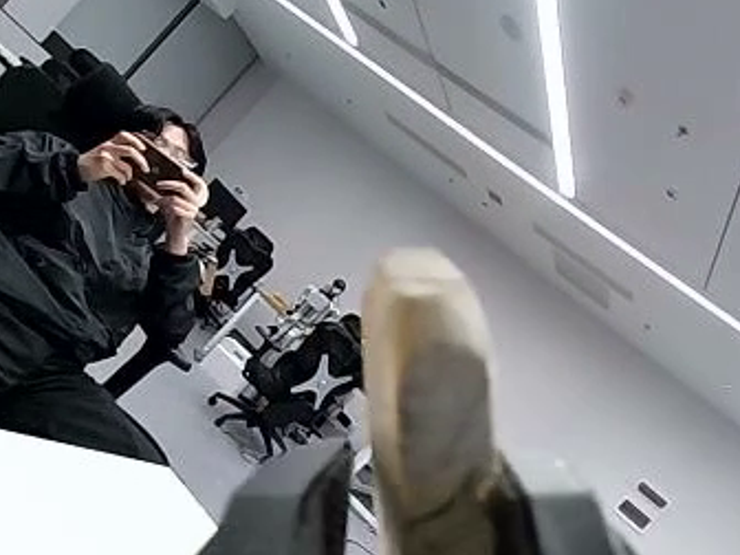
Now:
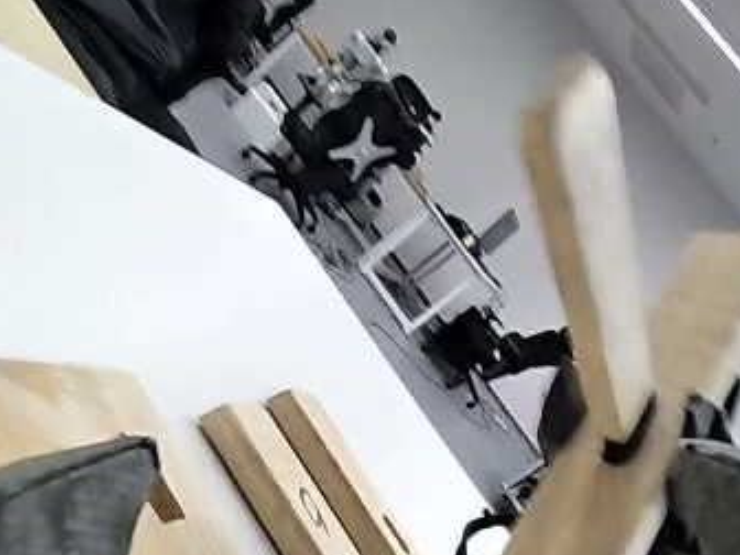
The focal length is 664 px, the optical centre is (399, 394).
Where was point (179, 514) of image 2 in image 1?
out of view
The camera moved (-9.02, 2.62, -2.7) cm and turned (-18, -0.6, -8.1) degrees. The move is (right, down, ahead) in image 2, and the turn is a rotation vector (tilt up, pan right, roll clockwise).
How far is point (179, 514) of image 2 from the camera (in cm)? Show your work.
In image 1: out of view, so can't triangulate
Depth by eye: about 24.3 cm
